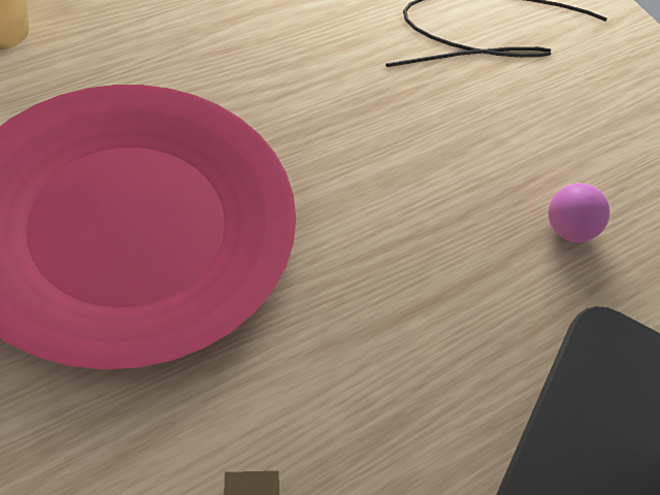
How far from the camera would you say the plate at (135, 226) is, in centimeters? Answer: Roughly 53.7 centimeters from the viewpoint.
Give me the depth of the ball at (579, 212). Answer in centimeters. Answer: Roughly 54.9 centimeters.
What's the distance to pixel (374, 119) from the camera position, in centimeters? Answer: I'd say 62.3 centimeters.
